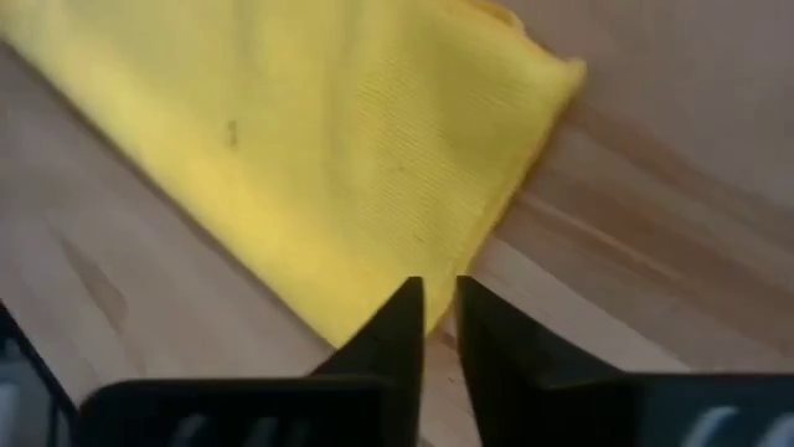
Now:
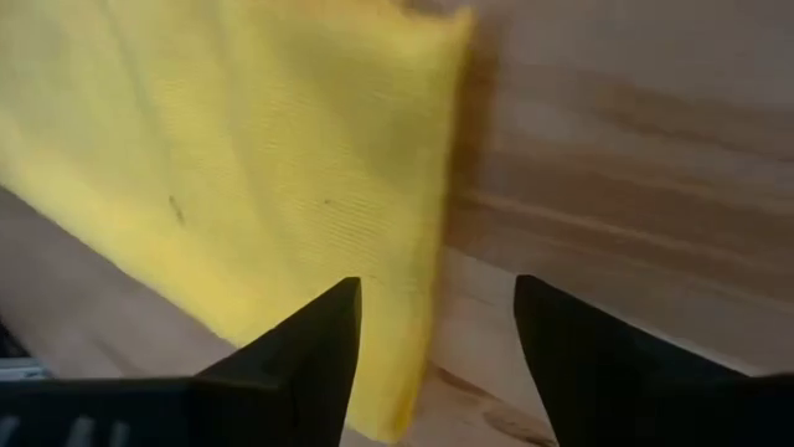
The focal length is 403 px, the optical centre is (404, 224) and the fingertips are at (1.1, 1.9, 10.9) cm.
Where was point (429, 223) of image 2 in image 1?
[492, 209]
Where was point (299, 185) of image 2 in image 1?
[379, 149]
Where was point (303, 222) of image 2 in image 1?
[365, 178]
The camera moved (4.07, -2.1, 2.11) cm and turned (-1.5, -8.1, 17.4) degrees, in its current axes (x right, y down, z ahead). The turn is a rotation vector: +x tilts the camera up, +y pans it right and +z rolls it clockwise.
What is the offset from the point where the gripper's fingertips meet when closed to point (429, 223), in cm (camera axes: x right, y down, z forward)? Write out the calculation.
Match in image 1: (492, 209)
Lens distortion: small
Corrected for the turn = (492, 209) rotated by (1.5, 8.1, -17.4) degrees = (543, 162)
Disparity in x = 543 − 429 = 114 px
Pixels from centre = 543 − 404 = 139 px
Depth = (focal length × move right − pixels from centre × move ahead) ÷ disparity = (403 × 4.07 − 139 × 2.11) ÷ 114 = (1640.21 − 293.29) ÷ 114 = 1346.92 ÷ 114 = 11.8 cm
Right of the camera = (x − centre x) × depth ÷ focal length = (429 − 404) × 11.8 ÷ 403 = 0.7 cm
Down from the camera = (y − centre y) × depth ÷ focal length = (223 − 224) × 11.8 ÷ 403 = 0.0 cm
Offset = (right, down, depth) − fingertips = (0.7, 0.0, 11.8) − (1.1, 1.9, 10.9) = (-0.4, -1.9, 0.9) cm
If I closed now, would that point be between the fingertips? maybe
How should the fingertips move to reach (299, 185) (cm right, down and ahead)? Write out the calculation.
Match in image 1: (379, 149)
Lens distortion: small
Corrected for the turn = (379, 149) rotated by (1.5, 8.1, -17.4) degrees = (412, 141)
Disparity in x = 412 − 299 = 113 px
Pixels from centre = 412 − 404 = 8 px
Depth = (focal length × move right − pixels from centre × move ahead) ÷ disparity = (403 × 4.07 − 8 × 2.11) ÷ 113 = (1640.21 − 16.88) ÷ 113 = 1623.33 ÷ 113 = 14.4 cm
Right of the camera = (x − centre x) × depth ÷ focal length = (299 − 404) × 14.4 ÷ 403 = -3.8 cm
Down from the camera = (y − centre y) × depth ÷ focal length = (185 − 224) × 14.4 ÷ 403 = -1.4 cm
Offset = (right, down, depth) − fingertips = (-3.8, -1.4, 14.4) − (1.1, 1.9, 10.9) = (-4.9, -3.3, 3.5) cm
If I closed now, would that point be between the fingertips? no
